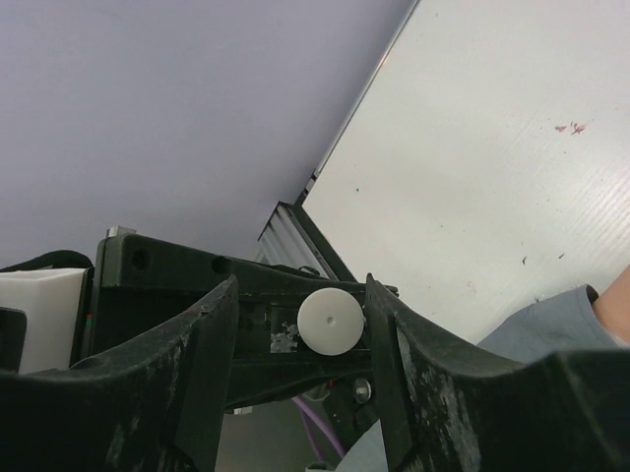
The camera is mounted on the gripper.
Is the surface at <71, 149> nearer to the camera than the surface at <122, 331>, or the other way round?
the surface at <122, 331>

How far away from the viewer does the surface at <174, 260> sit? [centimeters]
about 15.8 cm

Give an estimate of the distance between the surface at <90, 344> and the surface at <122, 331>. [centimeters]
about 1.2 cm

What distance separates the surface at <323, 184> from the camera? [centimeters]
about 64.4 cm

